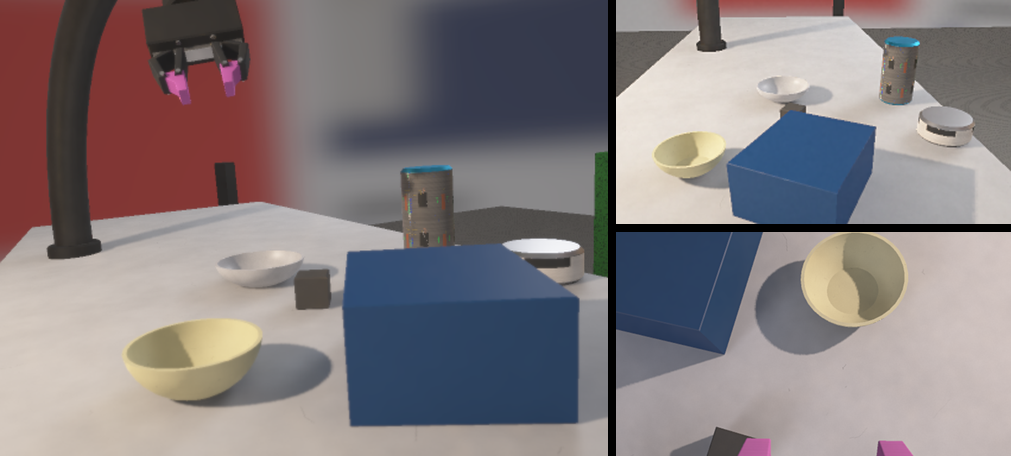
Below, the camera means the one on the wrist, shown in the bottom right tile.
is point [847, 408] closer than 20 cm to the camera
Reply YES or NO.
NO.

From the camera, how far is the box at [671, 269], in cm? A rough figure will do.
Maybe 32 cm.

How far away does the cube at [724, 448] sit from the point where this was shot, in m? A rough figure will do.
0.31 m, roughly.

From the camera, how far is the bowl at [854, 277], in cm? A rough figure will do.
38 cm from the camera.

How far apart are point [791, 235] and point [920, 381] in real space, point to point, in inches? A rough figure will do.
About 8 in, straight-line.

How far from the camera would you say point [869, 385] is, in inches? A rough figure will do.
About 14 in from the camera.

